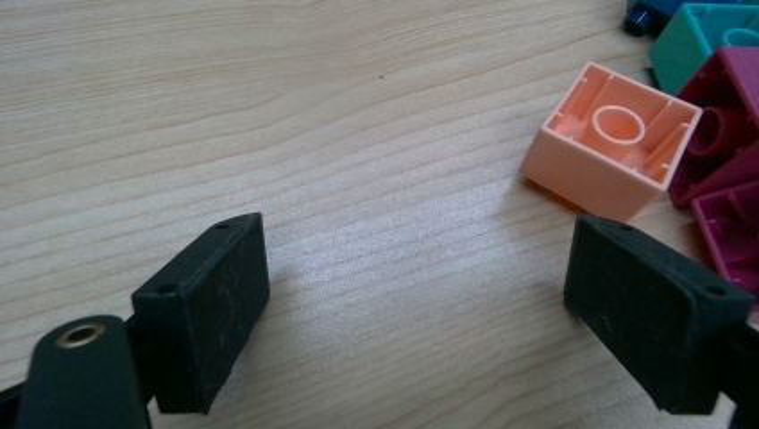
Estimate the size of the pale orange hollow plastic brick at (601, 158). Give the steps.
Actual span: about 3.6 cm
Edges: (581, 205), (637, 82)
Span in pixels = sqrt((637 - 581)^2 + (205 - 82)^2) = 135 px
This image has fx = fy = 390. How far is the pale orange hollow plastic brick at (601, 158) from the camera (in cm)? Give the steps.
Depth = focal length * actual span / span in pixels = 390 * 3.6 / 135 = 10.4 cm
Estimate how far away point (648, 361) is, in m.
0.066
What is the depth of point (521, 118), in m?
0.131
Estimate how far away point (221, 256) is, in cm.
6.9
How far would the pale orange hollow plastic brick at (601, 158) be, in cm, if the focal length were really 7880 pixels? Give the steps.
Depth = focal length * actual span / span in pixels = 7880 * 3.6 / 135 = 210.1 cm
